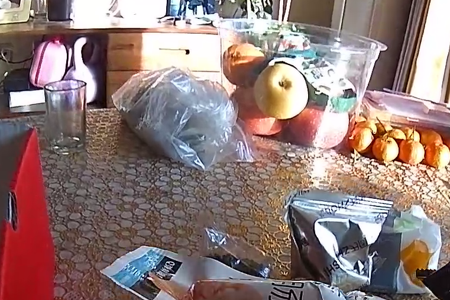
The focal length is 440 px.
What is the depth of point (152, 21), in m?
1.639
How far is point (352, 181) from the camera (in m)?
0.519
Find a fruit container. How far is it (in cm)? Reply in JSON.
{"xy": [299, 79], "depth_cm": 53.1}
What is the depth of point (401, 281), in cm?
33.2
